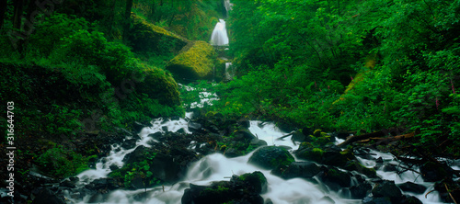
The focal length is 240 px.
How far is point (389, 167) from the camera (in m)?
4.727
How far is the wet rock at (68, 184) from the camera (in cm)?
418.4
